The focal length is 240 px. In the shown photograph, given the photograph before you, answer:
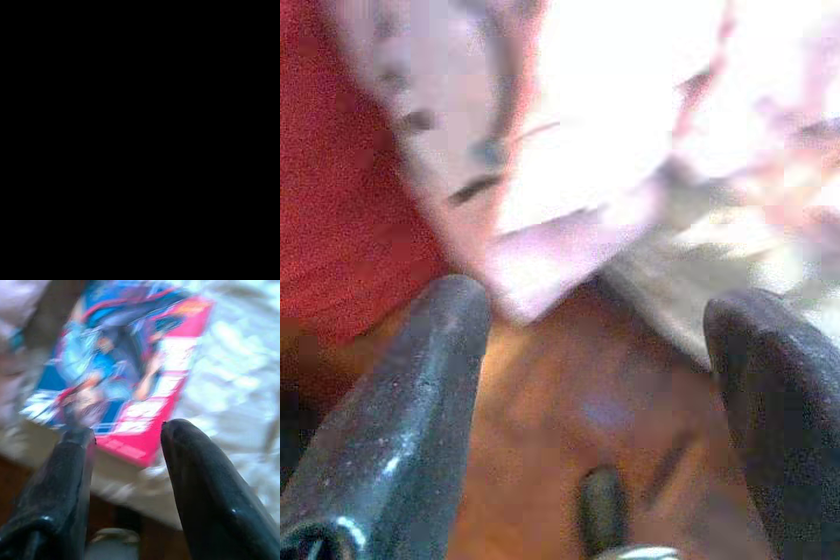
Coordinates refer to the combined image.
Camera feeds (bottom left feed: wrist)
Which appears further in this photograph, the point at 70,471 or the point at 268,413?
the point at 268,413

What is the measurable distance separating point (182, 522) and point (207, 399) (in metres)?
0.20

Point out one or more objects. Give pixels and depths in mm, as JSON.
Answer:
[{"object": "glossy blue-and-pink comic book", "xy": [127, 379], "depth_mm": 254}]

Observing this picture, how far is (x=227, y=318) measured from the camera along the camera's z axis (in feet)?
0.92

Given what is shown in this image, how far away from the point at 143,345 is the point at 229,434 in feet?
0.45

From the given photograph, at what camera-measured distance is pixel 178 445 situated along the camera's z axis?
83 millimetres

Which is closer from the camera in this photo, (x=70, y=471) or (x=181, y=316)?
(x=70, y=471)

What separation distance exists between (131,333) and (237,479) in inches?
9.06

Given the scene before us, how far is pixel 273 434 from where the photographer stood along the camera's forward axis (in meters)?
0.27

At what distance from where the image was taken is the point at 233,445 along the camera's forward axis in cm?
26.4

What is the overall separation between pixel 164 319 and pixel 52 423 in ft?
0.56

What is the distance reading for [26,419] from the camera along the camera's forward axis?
0.28m

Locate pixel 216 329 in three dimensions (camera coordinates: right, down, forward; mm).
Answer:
(89, -105, 277)

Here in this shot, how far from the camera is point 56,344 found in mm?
249

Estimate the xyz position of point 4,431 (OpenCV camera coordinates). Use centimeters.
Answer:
(-16.8, 1.4, 28.2)

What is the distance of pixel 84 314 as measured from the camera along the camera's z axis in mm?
256

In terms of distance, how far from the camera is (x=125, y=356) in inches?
10.11

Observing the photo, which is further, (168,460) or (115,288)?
(115,288)
